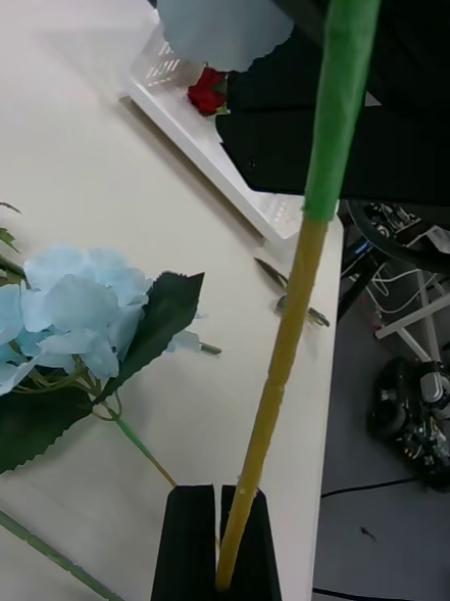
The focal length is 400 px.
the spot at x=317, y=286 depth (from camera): 706 mm
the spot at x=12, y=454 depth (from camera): 236 mm
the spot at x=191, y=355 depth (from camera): 413 mm
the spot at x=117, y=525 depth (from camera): 280 mm
